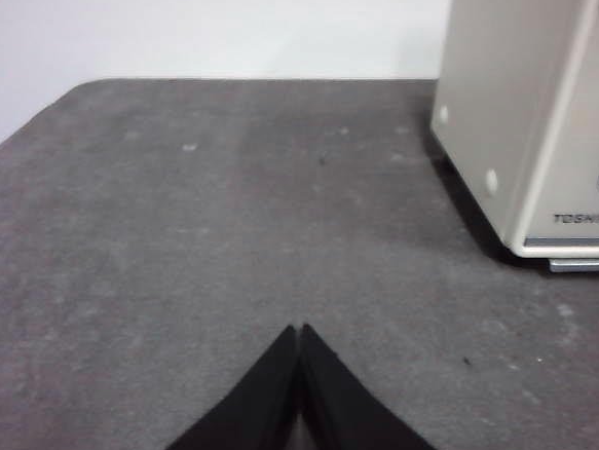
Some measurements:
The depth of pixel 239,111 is 59.4 cm.
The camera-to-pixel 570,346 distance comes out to 27.0 cm.
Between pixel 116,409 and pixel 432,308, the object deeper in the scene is pixel 432,308.
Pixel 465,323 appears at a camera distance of 28.5 cm.
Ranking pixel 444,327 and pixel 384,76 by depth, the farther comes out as pixel 384,76.
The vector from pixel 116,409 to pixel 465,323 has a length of 20.1 cm.
